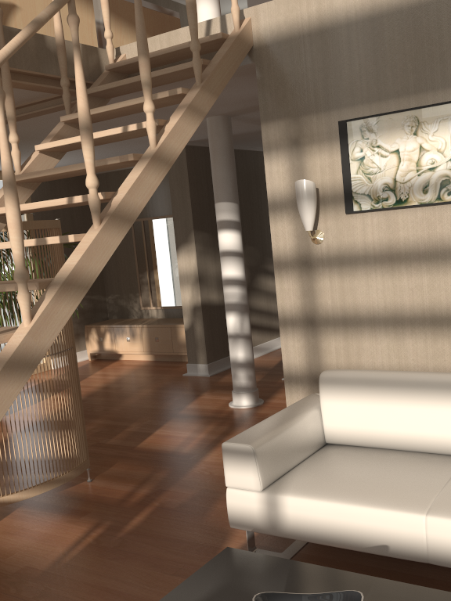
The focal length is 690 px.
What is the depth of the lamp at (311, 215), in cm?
376.2
